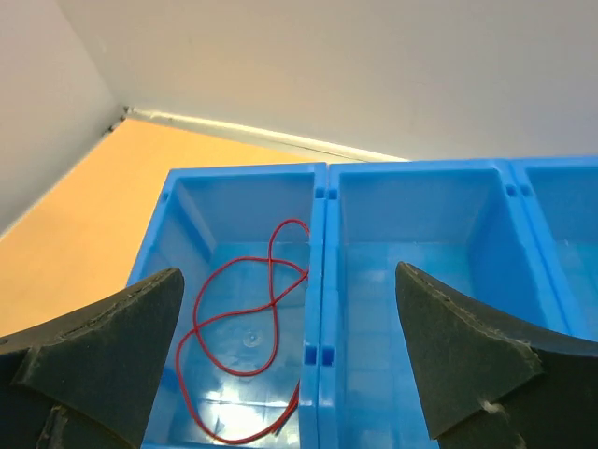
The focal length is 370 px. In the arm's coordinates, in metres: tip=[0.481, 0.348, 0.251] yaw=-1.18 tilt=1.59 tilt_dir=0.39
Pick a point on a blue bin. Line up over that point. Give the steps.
Blue bin: pixel (217, 215)
Going straight down, the gripper lands at: (315, 364)
Error right in the picture ≈ -0.099 m
Error up in the picture ≈ 0.171 m
Picture right, in the arm's axes = (cos(yaw), sin(yaw)) = (cos(-1.18), sin(-1.18)) = (0.381, -0.925)
Picture up, in the arm's axes = (-sin(yaw), cos(yaw)) = (0.925, 0.381)
Move = error right · picture right + error up · picture up = -0.099 · (0.381, -0.925) + 0.171 · (0.925, 0.381) = (0.120, 0.157) m
Goal = tip + move = (0.481, 0.348) + (0.120, 0.157) = (0.601, 0.505) m
Distance to move = √(0.120² + 0.157²) = 0.198 m
Lined up already (within 0.02 m)? 0.198 ≥ 0.02, so no
